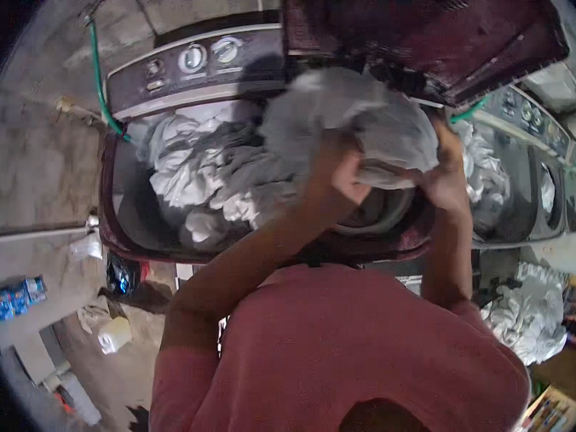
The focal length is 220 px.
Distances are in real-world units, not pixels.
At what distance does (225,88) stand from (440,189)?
44.5 cm

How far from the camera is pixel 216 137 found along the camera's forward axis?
0.58 metres

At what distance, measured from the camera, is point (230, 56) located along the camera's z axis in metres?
0.35

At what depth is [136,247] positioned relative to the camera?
48.9 cm

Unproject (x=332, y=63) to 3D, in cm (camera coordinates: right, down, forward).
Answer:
(7.5, -28.3, 33.1)

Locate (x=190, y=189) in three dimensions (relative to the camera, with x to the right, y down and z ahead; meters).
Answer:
(-0.249, -0.067, 0.524)

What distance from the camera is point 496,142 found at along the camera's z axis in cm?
53.4

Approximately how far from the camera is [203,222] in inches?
19.84

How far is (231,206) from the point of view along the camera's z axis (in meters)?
0.51

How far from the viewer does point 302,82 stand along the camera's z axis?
250mm

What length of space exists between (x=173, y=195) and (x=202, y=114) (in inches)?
9.94

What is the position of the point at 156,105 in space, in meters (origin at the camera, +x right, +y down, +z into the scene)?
(-0.324, -0.264, 0.416)

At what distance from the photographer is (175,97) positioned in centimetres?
41.1

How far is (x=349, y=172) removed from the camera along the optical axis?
0.812 feet
